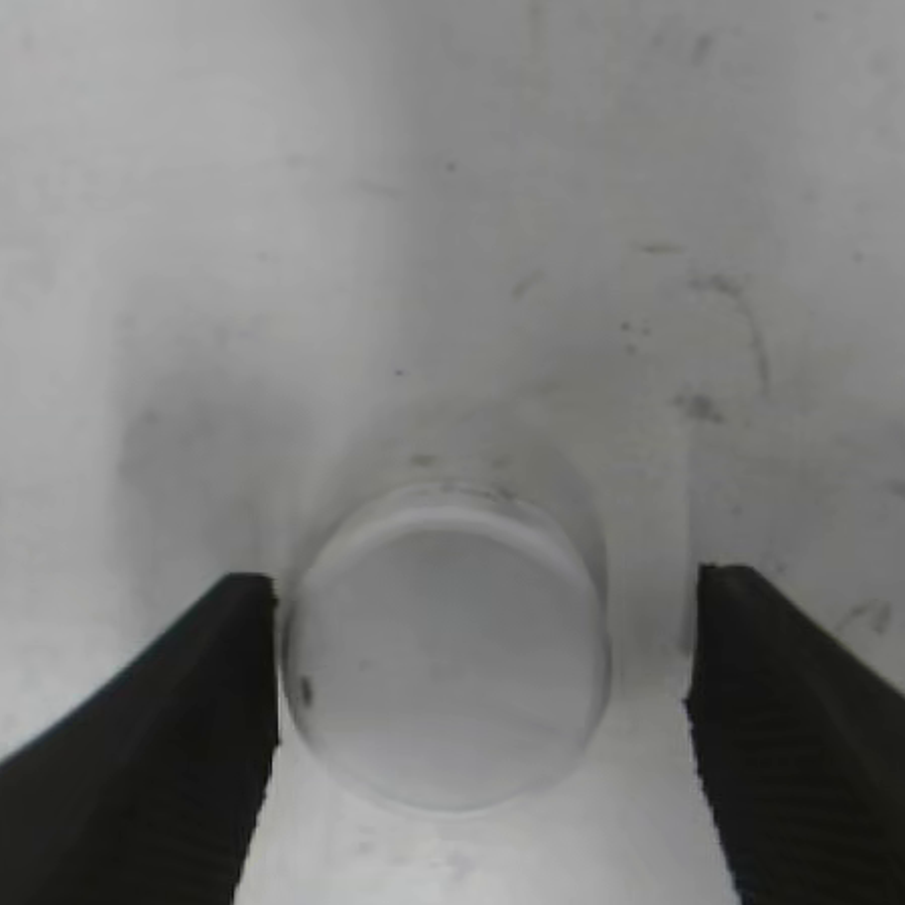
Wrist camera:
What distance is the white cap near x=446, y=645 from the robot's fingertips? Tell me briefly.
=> Measured from the fingertips, the white cap near x=446, y=645 is 1.0 cm away.
